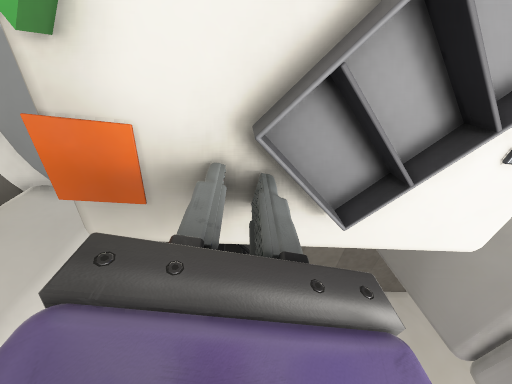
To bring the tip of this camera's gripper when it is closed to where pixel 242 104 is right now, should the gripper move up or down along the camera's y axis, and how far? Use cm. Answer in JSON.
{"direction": "up", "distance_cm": 4.8}

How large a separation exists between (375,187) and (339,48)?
0.327ft

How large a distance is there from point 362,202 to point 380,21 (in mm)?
109

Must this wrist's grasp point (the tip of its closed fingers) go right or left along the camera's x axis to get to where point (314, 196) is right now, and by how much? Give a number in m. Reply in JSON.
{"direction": "right", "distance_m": 0.051}

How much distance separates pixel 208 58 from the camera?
0.366ft

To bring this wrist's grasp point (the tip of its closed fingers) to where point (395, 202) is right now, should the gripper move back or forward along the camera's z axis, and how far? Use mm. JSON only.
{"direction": "forward", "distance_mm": 23}

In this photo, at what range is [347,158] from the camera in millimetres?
147

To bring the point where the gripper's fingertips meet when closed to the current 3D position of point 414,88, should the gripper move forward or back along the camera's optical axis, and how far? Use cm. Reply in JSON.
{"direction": "back", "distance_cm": 2.8}

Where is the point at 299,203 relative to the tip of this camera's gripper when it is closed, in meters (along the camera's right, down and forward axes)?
(0.048, 0.015, 0.016)

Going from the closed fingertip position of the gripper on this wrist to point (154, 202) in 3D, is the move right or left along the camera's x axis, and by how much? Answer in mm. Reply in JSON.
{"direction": "left", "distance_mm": 65}

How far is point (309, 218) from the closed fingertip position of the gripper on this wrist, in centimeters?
7.0

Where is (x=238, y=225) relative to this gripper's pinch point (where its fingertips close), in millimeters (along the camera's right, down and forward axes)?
(-3, 34, 24)

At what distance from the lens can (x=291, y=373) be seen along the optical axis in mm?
43

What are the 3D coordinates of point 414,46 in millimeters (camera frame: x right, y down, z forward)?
(87, -80, 113)

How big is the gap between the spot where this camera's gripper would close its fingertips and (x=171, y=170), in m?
0.049

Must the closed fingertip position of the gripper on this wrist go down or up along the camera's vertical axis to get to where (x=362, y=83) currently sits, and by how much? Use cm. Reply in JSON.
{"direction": "up", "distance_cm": 5.8}

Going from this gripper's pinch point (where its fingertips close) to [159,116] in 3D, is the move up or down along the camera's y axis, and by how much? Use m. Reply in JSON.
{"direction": "up", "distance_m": 0.041}

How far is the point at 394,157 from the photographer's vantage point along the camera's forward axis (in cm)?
12.4

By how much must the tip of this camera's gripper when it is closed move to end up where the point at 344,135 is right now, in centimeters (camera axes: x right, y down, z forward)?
(7.1, -3.2, -1.6)

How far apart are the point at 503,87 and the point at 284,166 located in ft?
0.478
